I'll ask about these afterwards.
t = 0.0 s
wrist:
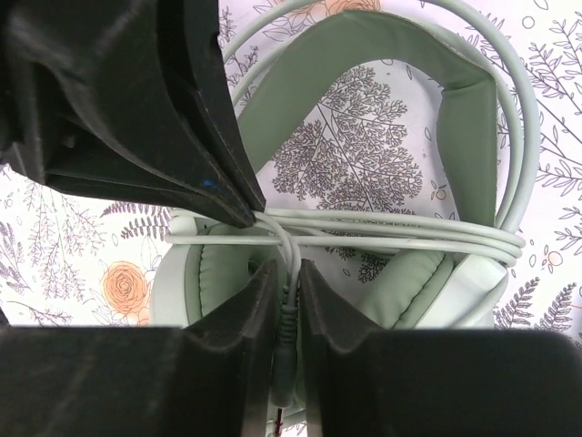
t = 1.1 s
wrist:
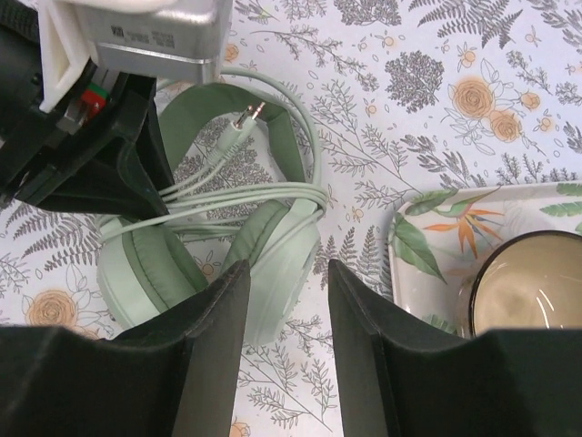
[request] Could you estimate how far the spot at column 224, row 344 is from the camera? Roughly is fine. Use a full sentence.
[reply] The spot at column 224, row 344 sits 9 cm from the camera.
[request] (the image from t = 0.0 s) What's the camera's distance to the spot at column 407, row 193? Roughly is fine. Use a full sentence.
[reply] The distance from the camera to the spot at column 407, row 193 is 21 cm.
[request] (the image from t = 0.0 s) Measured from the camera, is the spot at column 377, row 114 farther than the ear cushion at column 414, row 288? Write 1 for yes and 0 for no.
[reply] 1
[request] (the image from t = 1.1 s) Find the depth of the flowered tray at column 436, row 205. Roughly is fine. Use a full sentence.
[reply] The camera depth at the flowered tray at column 436, row 205 is 32 cm.
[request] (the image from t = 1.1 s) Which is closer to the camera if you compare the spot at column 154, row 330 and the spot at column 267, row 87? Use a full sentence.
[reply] In the comparison between the spot at column 154, row 330 and the spot at column 267, row 87, the closer to the camera is the spot at column 154, row 330.
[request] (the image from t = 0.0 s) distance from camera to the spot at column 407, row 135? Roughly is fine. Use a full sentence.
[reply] The estimated depth of the spot at column 407, row 135 from the camera is 21 cm.
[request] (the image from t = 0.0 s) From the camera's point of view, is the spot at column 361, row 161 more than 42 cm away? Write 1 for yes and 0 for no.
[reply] 0
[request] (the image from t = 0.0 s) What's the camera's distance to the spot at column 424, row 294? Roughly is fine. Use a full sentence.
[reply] The spot at column 424, row 294 lies at roughly 13 cm from the camera.
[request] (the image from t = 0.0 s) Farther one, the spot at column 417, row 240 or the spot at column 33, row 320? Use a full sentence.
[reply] Of the spot at column 417, row 240 and the spot at column 33, row 320, the camera is farther from the spot at column 33, row 320.
